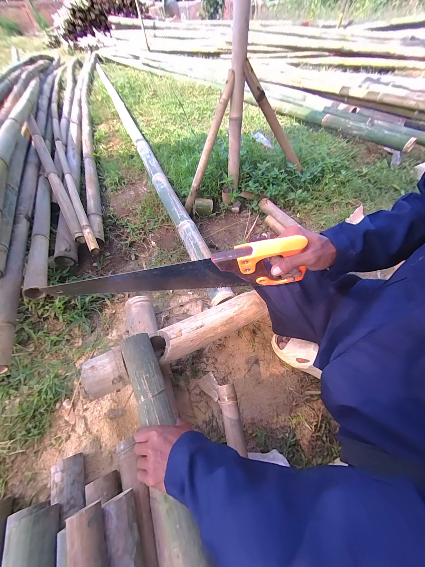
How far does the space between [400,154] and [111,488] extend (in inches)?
79.83

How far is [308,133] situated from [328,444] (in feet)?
5.618

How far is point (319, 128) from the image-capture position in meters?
1.389

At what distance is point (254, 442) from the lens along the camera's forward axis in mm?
491

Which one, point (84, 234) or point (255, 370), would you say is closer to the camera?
point (255, 370)

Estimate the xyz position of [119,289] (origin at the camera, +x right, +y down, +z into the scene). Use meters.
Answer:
(-0.192, 0.013, 0.404)

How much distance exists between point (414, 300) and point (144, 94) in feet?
8.489

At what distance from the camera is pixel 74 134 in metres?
1.469

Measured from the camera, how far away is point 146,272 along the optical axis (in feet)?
1.150

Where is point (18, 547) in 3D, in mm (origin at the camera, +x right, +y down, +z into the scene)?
(-308, 420, 312)

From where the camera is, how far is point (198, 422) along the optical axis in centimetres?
50.6

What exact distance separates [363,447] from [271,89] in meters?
2.224

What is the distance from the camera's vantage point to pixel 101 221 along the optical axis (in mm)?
906

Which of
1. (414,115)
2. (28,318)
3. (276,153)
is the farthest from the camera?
(414,115)

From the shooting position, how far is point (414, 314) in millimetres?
218

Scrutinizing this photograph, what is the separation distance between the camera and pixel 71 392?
21.54 inches

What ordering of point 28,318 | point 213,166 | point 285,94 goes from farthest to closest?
1. point 285,94
2. point 213,166
3. point 28,318

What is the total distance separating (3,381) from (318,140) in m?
1.940

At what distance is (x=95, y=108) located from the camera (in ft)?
5.877

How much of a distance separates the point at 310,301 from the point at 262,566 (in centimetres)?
37.6

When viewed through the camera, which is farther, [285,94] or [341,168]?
[285,94]

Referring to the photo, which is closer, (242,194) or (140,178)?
(242,194)

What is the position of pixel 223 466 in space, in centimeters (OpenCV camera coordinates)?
(1.5, 25.7, 27.6)
